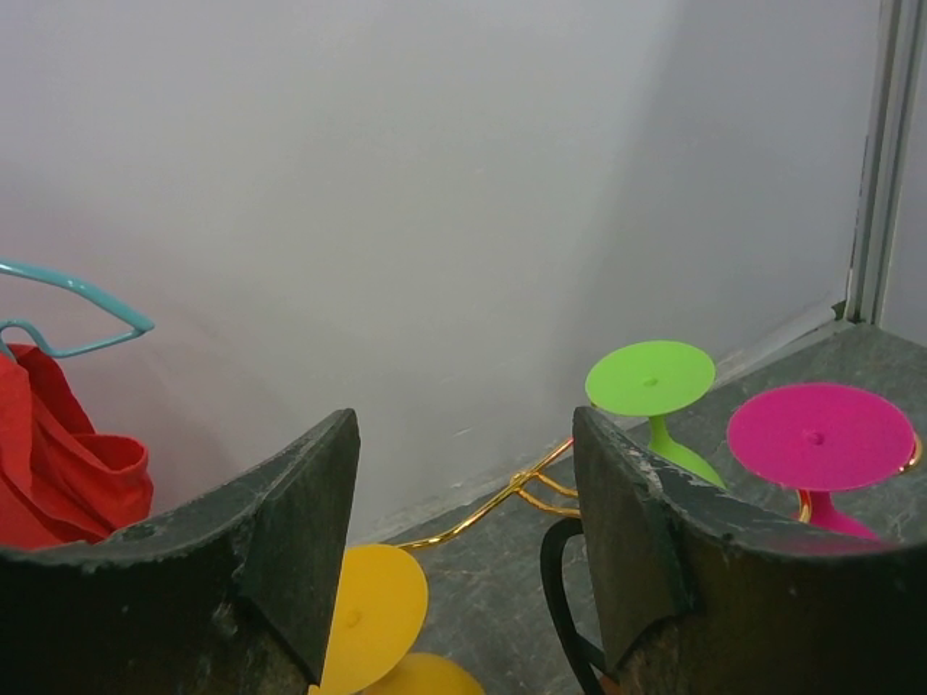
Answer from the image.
(1) Compute the offset of the green disc from the fingertips (where they meet when closed) in the camera frame, x forward, y left, z up, in m.
Solution: 0.195, -0.114, 0.001
